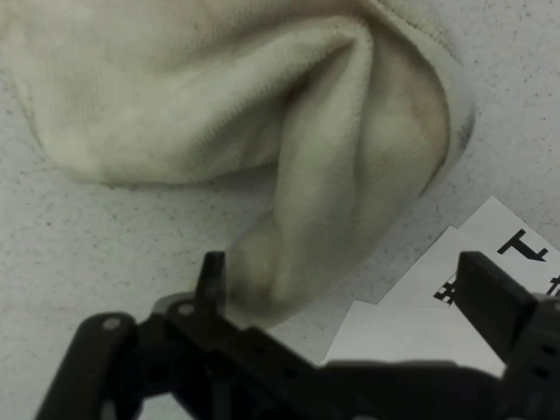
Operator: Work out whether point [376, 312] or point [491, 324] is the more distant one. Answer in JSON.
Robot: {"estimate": "point [376, 312]"}
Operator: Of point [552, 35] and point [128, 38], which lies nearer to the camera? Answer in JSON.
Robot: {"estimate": "point [128, 38]"}
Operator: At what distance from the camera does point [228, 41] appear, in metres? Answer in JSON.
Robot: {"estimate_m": 0.164}
